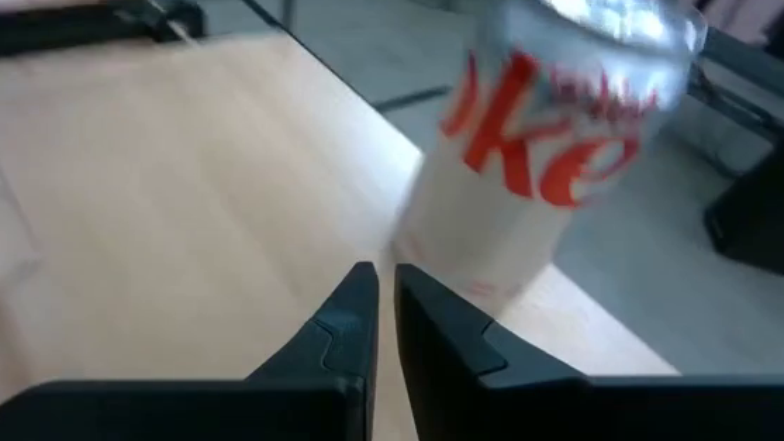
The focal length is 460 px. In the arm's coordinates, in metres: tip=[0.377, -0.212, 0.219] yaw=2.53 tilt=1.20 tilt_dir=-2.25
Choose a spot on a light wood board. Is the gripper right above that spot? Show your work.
Light wood board: at (186, 171)
Where the gripper would land: (349, 418)
Error right in the picture ≈ -0.084 m
Error up in the picture ≈ 0.109 m
Picture right, in the arm's axes = (cos(yaw), sin(yaw)) = (cos(2.53), sin(2.53)) = (-0.819, 0.574)
Picture up, in the arm's axes = (-sin(yaw), cos(yaw)) = (-0.574, -0.819)
Move = error right · picture right + error up · picture up = -0.084 · (-0.819, 0.574) + 0.109 · (-0.574, -0.819) = (0.006, -0.137) m
Target = tip + move = (0.377, -0.212) + (0.006, -0.137) = (0.383, -0.349) m
Length of the move = √(0.006² + (-0.137)²) = 0.137 m
Lined up (within 0.02 m)? 0.137 ≥ 0.02, so no
